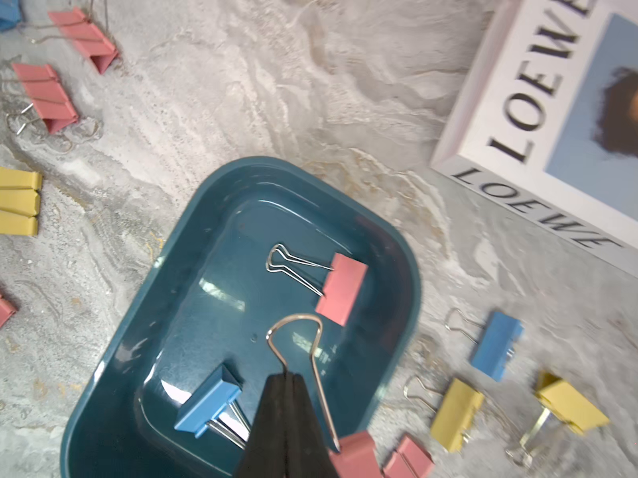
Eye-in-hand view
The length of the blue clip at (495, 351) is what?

51 mm

